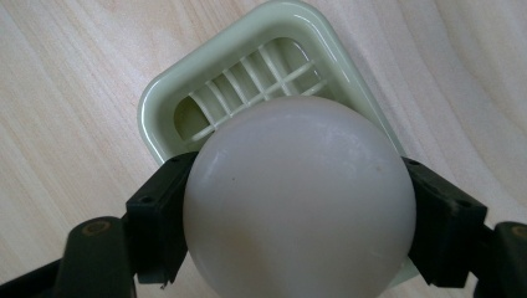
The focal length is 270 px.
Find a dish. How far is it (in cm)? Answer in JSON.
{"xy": [249, 37], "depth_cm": 10.0}
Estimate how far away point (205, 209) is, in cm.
7.3
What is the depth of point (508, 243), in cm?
5.8
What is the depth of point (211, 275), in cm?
7.6
